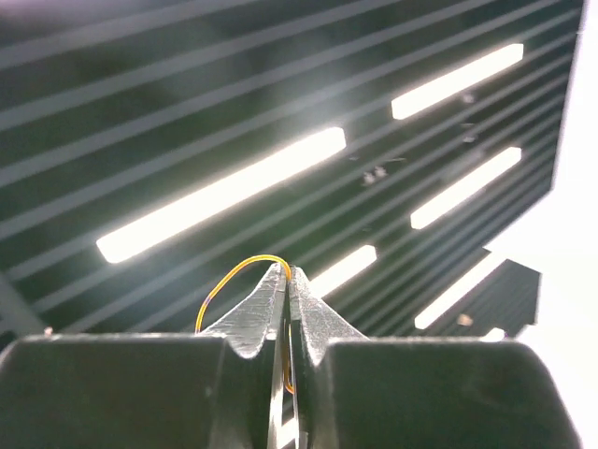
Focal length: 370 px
**Question:** How far does the camera sit from pixel <401, 212>, in m? Tell me briefly.
**Answer:** Along the camera's viewing axis, pixel <401, 212> is 2.38 meters out.

**Question:** What depth would a depth sensor at the camera report for pixel <49, 54>, in m? Tell me briefly.
**Answer:** Looking through the camera, pixel <49, 54> is about 1.14 meters away.

**Question:** What's the depth of pixel <85, 182> in this frame, in m? Tell me briefly.
**Answer:** From the lens, pixel <85, 182> is about 1.33 meters away.

**Question:** How far is pixel <18, 98> from where the picture was taken, in m? Tell me briefly.
**Answer:** The picture puts pixel <18, 98> at a depth of 1.15 meters.

**Question:** Distance of pixel <553, 50> from camera < 1.7 meters? Return a boolean.
**Answer:** False

**Question:** distance pixel <49, 54> and pixel <401, 212>
(Unit: m) Tell me briefly.
**Answer:** Straight-line distance, pixel <49, 54> to pixel <401, 212>: 1.98 meters.

**Question:** How do pixel <507, 168> and pixel <166, 321> compare, which is closer to the camera? Use a full sentence.
**Answer:** Comparing how far pixel <507, 168> and pixel <166, 321> are from the camera, the nearer is pixel <166, 321>.

**Question:** Pixel <18, 98> to pixel <85, 182>, how far, in m? Tell me briefly.
**Answer:** The distance of pixel <18, 98> from pixel <85, 182> is about 0.33 meters.

